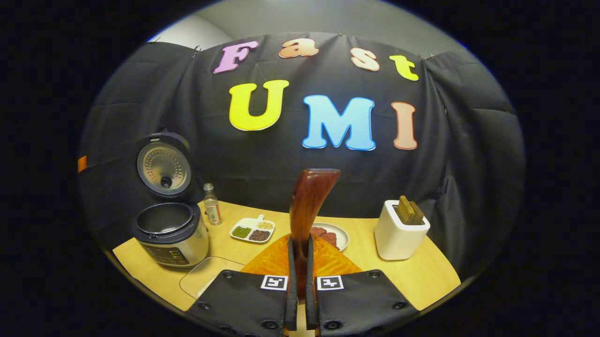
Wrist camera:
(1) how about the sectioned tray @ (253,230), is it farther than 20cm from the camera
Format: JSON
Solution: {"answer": true}
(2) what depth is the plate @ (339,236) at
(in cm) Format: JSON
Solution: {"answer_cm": 49.6}
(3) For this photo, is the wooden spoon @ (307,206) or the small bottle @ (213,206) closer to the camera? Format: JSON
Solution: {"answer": "wooden spoon"}
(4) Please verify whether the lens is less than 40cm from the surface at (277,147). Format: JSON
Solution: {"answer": false}
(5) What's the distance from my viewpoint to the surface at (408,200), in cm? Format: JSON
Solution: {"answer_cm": 75.5}
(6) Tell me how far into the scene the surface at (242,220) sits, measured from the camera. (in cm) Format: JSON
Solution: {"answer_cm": 58.5}
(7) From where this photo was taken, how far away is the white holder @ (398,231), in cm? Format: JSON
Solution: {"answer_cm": 31.0}
